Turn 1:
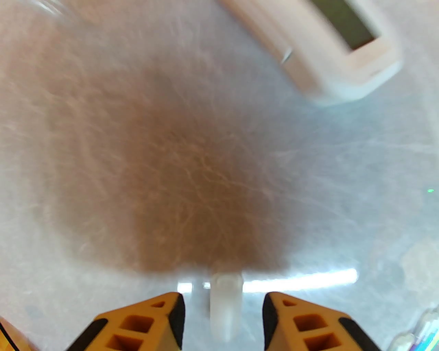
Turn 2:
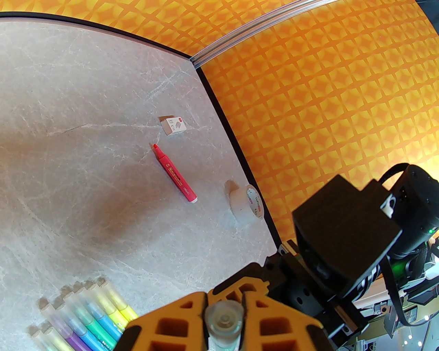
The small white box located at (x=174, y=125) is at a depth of 0.425 m.
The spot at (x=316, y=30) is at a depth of 0.550 m.
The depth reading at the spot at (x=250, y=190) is 0.554 m.
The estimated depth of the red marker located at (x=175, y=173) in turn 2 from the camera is 0.382 m.
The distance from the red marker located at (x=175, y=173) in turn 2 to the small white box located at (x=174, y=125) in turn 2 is 0.104 m.
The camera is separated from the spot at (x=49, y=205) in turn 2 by 0.194 m.
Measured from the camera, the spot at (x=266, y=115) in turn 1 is 0.091 m away.
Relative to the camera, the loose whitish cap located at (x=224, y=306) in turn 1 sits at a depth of 0.096 m.
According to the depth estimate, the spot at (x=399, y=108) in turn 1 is 0.088 m from the camera.
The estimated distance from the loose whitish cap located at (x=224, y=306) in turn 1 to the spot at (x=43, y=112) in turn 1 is 0.137 m.
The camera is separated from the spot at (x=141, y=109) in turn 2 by 0.381 m.
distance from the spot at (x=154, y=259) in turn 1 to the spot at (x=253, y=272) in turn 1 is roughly 0.048 m
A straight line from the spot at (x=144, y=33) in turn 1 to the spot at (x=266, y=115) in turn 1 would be 0.068 m long.
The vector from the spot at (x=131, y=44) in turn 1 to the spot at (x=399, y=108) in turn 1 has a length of 0.140 m.
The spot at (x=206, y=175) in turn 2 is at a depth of 0.492 m.
